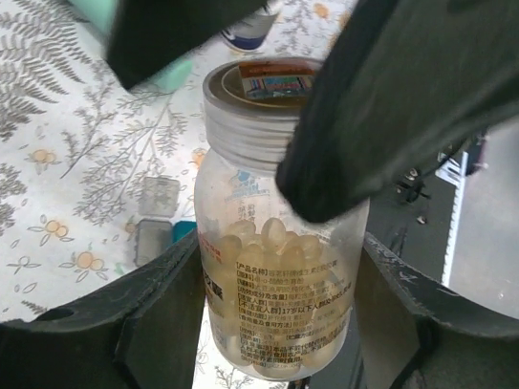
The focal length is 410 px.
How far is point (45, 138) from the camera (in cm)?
34.1
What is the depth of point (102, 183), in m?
0.35
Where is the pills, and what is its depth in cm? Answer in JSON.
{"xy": [272, 239], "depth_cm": 10.0}
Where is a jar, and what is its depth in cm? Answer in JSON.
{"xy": [280, 270], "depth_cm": 10.3}
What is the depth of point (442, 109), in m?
0.06
